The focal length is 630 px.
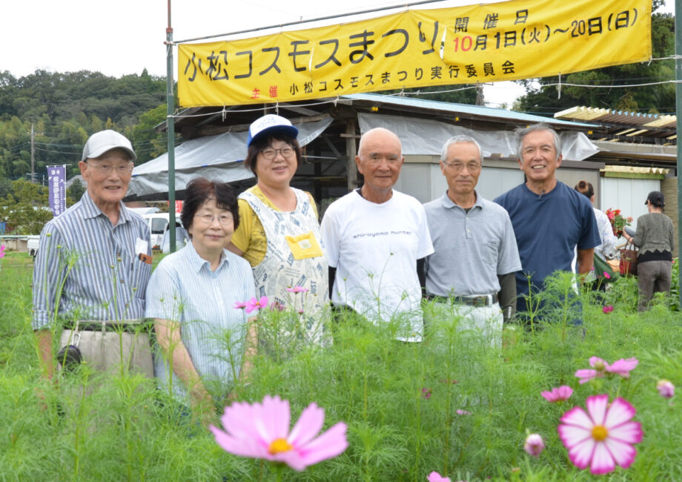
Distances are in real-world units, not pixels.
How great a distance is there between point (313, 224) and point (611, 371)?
1.64 m

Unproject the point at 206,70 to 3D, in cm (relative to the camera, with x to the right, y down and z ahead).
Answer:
(-154, -195, 724)

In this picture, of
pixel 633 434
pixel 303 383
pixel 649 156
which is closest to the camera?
pixel 633 434

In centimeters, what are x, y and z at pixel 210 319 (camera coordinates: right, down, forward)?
(-43, 26, 210)

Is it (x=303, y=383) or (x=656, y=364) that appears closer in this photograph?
(x=656, y=364)

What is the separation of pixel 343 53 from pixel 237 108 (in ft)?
15.2

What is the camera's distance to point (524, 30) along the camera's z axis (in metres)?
5.31

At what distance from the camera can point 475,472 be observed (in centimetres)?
157

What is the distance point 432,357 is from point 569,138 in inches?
446

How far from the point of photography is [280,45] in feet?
21.9

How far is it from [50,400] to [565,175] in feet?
33.5

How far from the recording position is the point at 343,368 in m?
1.66

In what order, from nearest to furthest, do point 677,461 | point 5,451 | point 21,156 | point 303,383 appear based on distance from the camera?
point 677,461 < point 5,451 < point 303,383 < point 21,156

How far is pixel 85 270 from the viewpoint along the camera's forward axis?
2088 millimetres

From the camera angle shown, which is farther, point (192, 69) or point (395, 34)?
point (192, 69)

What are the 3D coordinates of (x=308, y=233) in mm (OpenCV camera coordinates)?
(-132, -28, 2518)

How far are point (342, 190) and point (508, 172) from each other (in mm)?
3076

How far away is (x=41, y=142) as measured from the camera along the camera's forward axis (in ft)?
174

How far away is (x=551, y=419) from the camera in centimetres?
168

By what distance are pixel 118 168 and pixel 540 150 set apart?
1886 mm

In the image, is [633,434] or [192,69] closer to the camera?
[633,434]

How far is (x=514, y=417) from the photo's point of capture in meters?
1.70

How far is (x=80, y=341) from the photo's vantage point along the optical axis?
1987 mm
